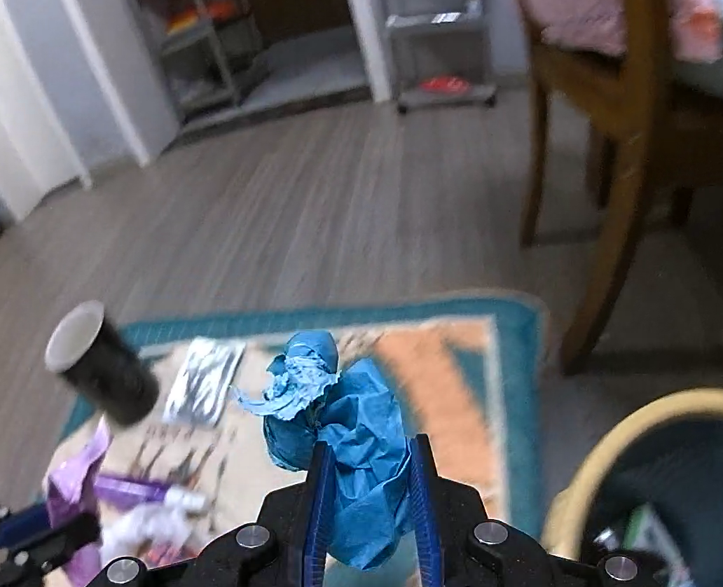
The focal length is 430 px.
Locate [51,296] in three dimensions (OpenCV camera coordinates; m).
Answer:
(-1.036, -0.024, 1.175)

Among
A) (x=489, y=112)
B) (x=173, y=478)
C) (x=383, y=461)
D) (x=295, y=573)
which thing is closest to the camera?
(x=295, y=573)

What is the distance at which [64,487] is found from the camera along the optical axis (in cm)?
15.3

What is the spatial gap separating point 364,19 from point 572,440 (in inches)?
58.09

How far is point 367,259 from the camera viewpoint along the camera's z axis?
34.61 inches

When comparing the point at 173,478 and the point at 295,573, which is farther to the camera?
the point at 173,478

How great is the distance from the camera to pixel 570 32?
15.04 inches

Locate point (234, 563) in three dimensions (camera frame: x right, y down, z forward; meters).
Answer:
(-0.024, 0.049, 0.065)

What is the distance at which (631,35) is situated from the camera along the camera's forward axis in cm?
26.1

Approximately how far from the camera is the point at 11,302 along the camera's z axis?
4.170 feet

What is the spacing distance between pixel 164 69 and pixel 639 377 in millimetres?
2397

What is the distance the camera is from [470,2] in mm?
1176

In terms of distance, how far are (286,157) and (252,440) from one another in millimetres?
1152

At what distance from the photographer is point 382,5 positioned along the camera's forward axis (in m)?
1.237

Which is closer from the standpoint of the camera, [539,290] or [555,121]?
[539,290]

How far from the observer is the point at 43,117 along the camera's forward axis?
6.128ft

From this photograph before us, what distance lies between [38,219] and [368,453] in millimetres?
2592

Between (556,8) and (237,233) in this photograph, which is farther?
(237,233)

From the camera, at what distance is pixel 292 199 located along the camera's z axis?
1.135 meters

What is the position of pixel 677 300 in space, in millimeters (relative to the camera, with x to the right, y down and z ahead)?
(564, -5, 625)

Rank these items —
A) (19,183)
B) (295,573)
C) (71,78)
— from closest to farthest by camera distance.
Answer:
1. (295,573)
2. (71,78)
3. (19,183)

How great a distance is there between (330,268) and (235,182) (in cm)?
64.0

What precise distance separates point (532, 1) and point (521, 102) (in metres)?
0.969
